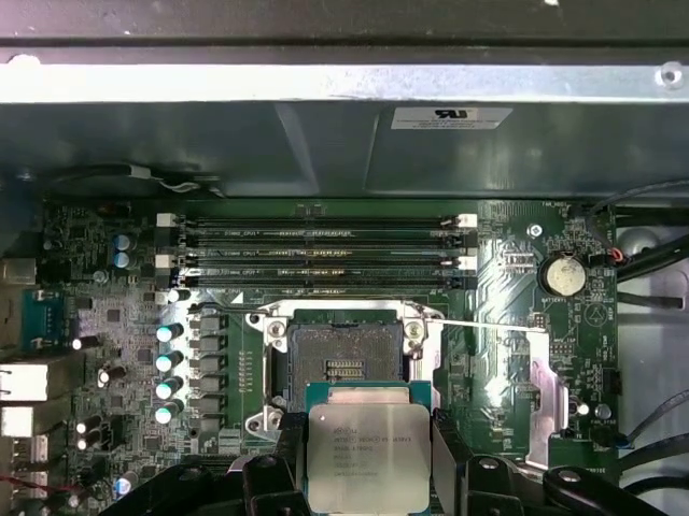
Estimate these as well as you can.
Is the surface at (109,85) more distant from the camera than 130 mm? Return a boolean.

False

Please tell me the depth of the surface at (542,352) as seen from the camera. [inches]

Roughly 6.9 in from the viewpoint.

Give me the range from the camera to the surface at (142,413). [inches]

I'd say 8.7 in.

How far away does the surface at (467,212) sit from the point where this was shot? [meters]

Maybe 0.223 m.

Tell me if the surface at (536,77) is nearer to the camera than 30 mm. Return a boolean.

False

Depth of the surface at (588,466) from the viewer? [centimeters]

That's 22.0 cm.

